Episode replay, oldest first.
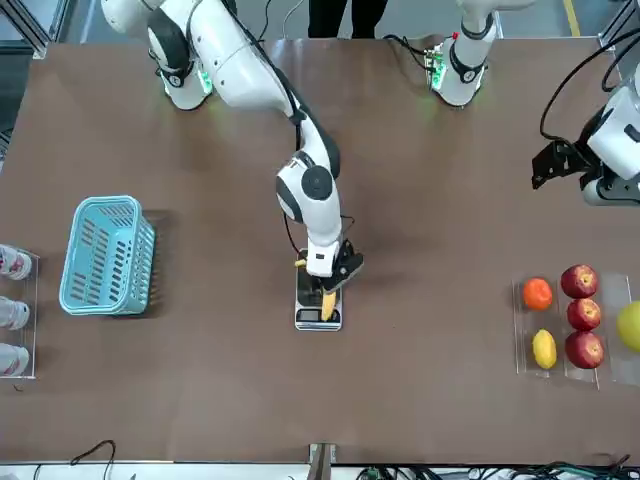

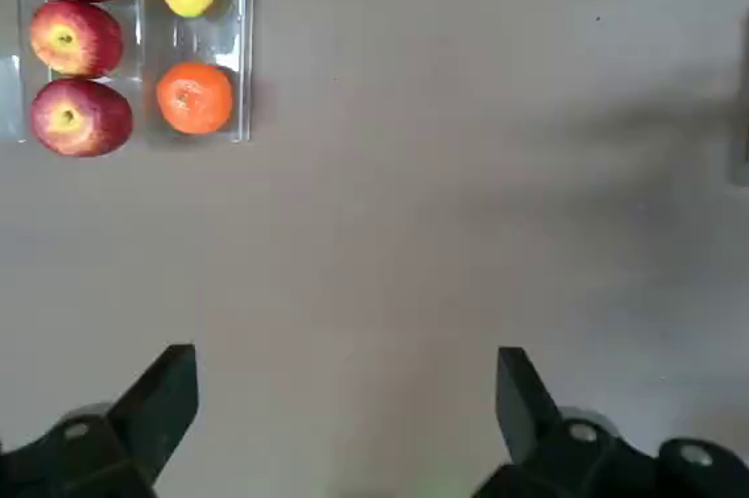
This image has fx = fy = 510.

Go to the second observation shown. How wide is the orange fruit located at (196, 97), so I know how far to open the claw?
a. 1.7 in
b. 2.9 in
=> b. 2.9 in
